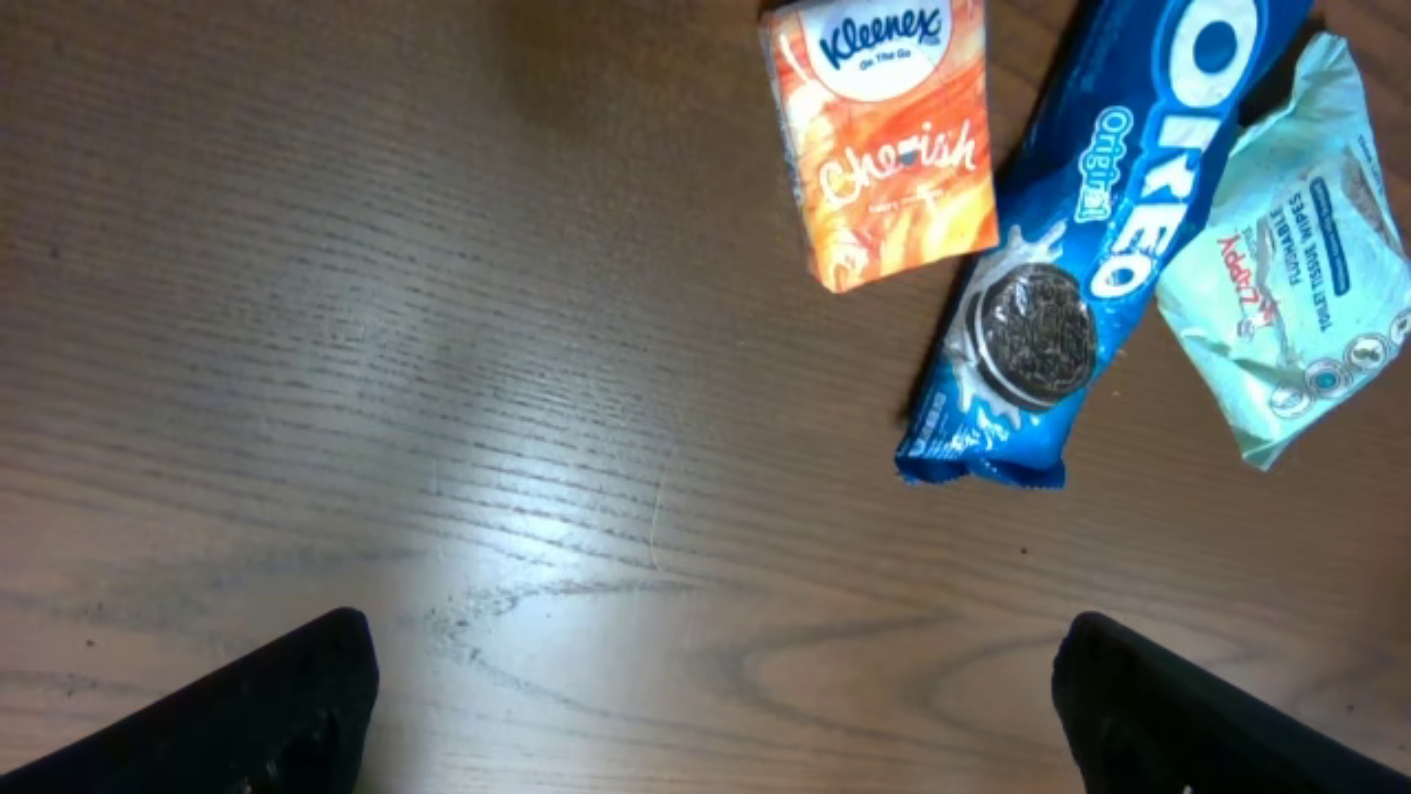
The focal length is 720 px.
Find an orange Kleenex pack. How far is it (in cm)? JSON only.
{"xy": [876, 144], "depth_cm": 18.4}
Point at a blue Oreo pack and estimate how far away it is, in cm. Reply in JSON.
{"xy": [1083, 243], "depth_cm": 20.9}
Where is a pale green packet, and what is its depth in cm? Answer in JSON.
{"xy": [1293, 243], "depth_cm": 21.8}
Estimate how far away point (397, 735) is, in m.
0.28
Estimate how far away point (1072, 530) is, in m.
0.30
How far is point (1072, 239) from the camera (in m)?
0.21
